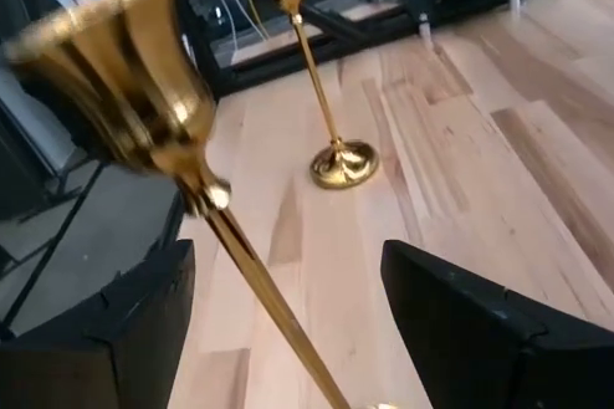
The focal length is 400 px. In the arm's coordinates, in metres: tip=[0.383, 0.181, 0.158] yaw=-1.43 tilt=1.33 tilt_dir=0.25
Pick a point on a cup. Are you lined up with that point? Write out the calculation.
Cup: pixel (117, 47)
Spot straight below the gripper: (296, 253)
Offset right in the image ≈ -0.008 m
Offset up in the image ≈ -0.009 m (measured parallel to the ground, though from here the point appears above the landing spot)
Image right, in the arm's axes = (cos(yaw), sin(yaw)) = (cos(-1.43), sin(-1.43)) = (0.140, -0.990)
Image up, in the arm's axes = (-sin(yaw), cos(yaw)) = (0.990, 0.140)
Move = offset right * image right + offset up * image up = -0.008 * (0.140, -0.990) + (-0.009) * (0.990, 0.140) = (-0.010, 0.007) m
Goal = tip + move = (0.383, 0.181) + (-0.010, 0.007) = (0.373, 0.188) m
Length of the move = sqrt((-0.010)^2 + 0.007^2) = 0.012 m
Lined up (within 0.02 m)? 0.012 < 0.02, so yes
